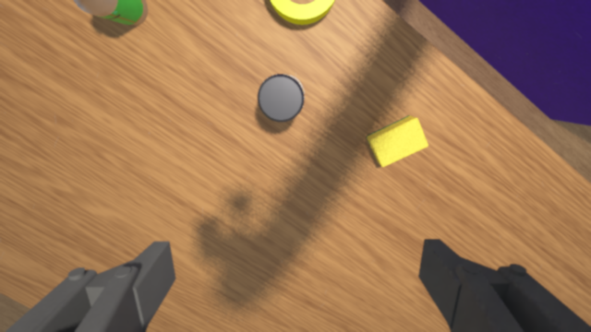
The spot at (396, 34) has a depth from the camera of 47 centimeters.
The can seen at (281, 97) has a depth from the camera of 39 centimeters.
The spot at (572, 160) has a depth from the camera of 121 centimeters.
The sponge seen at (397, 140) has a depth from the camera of 49 centimeters.
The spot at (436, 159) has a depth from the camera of 53 centimeters.
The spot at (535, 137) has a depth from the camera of 52 centimeters.
